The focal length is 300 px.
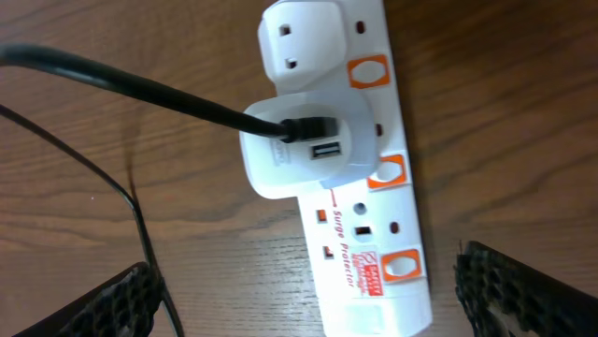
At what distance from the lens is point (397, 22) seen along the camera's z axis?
176 millimetres

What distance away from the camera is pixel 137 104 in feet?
0.788

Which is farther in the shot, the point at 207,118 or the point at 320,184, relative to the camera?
the point at 320,184

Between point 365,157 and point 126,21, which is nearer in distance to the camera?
point 365,157

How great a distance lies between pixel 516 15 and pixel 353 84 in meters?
0.093

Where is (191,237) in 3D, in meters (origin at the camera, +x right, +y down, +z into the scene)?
(-0.084, 0.056, 0.242)

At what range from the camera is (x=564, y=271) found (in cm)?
16.7

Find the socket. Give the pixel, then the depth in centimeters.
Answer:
(360, 233), 17.5 centimeters

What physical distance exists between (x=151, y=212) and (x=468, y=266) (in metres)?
0.236

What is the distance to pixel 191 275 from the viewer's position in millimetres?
248

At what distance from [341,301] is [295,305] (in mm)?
52

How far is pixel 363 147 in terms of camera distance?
0.136 meters

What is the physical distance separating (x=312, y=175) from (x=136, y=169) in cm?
17.6

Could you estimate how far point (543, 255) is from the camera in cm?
16.9

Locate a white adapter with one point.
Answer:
(304, 145)

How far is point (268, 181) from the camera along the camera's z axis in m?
0.152

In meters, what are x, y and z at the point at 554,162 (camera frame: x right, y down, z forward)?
(0.140, -0.003, 0.162)

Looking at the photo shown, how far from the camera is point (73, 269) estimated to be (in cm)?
29.1

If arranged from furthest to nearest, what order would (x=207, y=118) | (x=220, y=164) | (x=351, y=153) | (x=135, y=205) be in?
1. (x=135, y=205)
2. (x=220, y=164)
3. (x=351, y=153)
4. (x=207, y=118)
